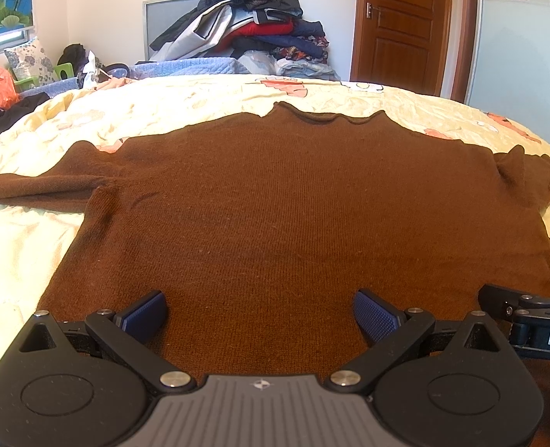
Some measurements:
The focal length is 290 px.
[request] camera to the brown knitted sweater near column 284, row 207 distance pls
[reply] 20.4 centimeters
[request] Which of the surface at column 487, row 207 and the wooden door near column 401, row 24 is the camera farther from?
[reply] the wooden door near column 401, row 24
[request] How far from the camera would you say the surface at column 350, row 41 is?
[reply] 202.1 centimeters
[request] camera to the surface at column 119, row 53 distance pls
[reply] 204.6 centimeters
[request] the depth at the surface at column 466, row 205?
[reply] 21.9 centimeters
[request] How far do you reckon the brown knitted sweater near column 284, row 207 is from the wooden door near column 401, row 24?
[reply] 261.2 centimeters
